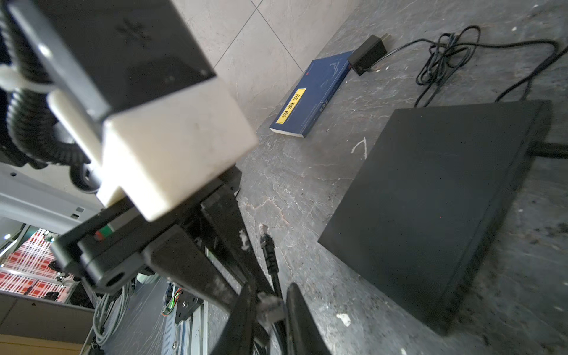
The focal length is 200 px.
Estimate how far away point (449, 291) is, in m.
0.118
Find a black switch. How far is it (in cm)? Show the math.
Pixel: (430, 200)
Endpoints: (376, 287), (502, 102)
Span in pixels = sqrt((502 - 376)^2 + (287 - 102)^2) = 224 px
Actual span ≈ 15.8 cm
Distance = focal length * actual span / span in pixels = 200 * 15.8 / 224 = 14.1 cm
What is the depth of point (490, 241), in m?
0.130
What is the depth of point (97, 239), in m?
0.095
